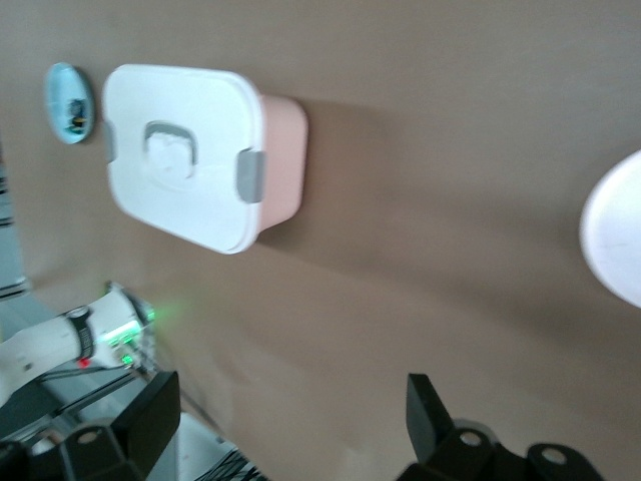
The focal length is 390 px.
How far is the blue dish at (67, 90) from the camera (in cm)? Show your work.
True span ≈ 18.7 cm
Opposite edges: (64, 63), (75, 142)
Span in the image = √((75 − 64)² + (142 − 63)²) = 80 px
Distance from the camera = focal length × true span ÷ span in the image = 390 × 18.7 ÷ 80 = 91.2 cm
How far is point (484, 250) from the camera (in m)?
0.501
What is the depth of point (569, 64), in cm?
40.9
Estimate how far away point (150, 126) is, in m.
0.573
